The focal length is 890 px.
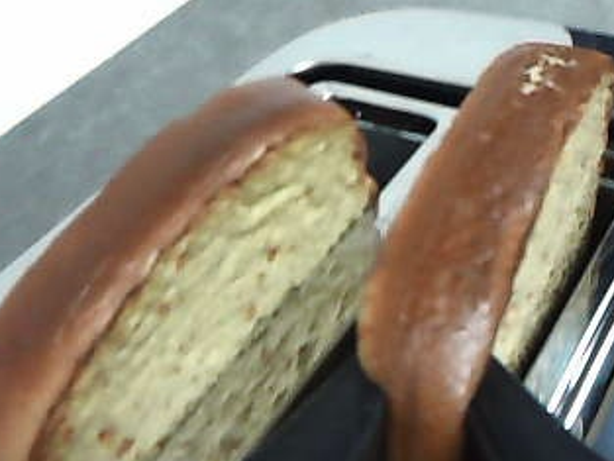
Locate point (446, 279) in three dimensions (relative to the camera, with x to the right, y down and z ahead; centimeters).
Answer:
(1.6, 0.6, 10.5)

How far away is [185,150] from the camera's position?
6.44 inches

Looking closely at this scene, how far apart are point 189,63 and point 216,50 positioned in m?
0.023

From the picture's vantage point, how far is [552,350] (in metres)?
0.162

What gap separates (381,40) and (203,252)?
0.392 ft

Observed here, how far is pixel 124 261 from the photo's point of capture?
151 mm

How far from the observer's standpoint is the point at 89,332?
14.8 cm

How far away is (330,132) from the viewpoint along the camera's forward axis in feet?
0.585

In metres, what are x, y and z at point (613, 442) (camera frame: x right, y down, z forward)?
(0.052, 0.036, 0.148)

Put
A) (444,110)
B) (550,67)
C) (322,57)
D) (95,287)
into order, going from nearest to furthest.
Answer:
1. (550,67)
2. (95,287)
3. (444,110)
4. (322,57)

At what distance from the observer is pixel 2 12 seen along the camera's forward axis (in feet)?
1.940

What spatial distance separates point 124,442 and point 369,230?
67 millimetres

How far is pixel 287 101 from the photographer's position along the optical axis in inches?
7.03

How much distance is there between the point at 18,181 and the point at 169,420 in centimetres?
44.0

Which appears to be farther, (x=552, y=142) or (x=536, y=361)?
(x=536, y=361)

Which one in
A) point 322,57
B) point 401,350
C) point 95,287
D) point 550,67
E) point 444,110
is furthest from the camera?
point 322,57

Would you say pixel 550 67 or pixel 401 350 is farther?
pixel 550 67

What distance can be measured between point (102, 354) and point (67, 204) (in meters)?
0.409

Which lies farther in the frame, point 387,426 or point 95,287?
point 95,287

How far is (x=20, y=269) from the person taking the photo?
0.215 m

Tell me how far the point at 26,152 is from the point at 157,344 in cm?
46.9

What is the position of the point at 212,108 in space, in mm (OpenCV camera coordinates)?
(-18, -23, 173)

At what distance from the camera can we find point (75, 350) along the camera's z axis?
147mm
